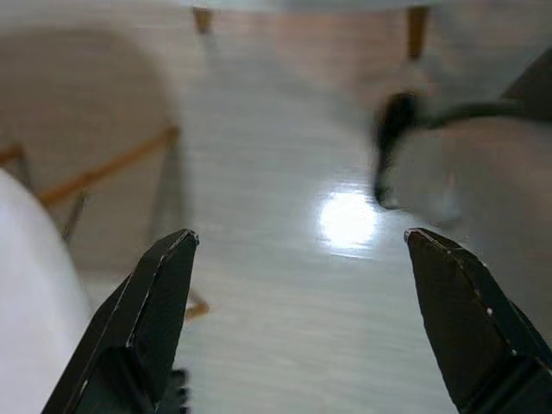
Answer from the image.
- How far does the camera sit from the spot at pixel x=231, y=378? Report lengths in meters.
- 0.822 meters.
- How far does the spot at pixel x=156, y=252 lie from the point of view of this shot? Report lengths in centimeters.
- 8.6 centimeters.
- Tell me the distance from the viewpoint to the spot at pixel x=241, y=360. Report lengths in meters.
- 0.806 meters.
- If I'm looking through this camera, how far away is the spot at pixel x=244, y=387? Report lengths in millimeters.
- 821 millimeters.
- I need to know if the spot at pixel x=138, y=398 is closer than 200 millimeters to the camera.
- Yep.
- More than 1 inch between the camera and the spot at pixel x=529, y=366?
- Yep.
